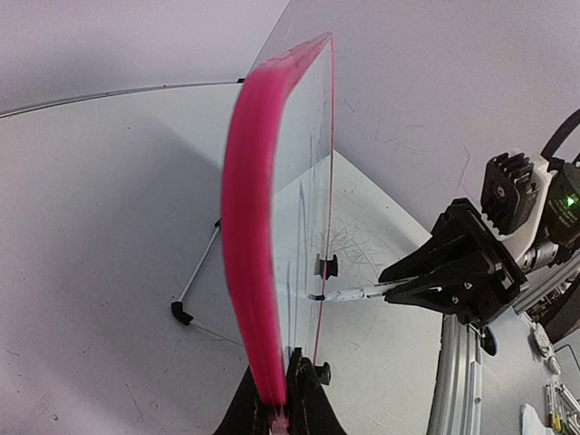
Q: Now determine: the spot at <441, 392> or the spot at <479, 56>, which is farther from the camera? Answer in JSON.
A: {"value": "spot at <479, 56>"}
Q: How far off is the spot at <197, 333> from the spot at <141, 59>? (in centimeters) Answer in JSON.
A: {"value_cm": 49.8}
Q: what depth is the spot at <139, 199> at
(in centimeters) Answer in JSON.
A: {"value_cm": 34.4}
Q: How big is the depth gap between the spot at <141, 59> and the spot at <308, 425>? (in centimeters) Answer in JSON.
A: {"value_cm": 43.6}
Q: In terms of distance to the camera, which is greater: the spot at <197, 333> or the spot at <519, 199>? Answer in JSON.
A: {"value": "spot at <197, 333>"}
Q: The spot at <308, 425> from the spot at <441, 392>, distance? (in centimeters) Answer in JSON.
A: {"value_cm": 42.7}
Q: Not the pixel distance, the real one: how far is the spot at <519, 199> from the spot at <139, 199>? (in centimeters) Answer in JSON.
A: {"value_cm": 37.0}
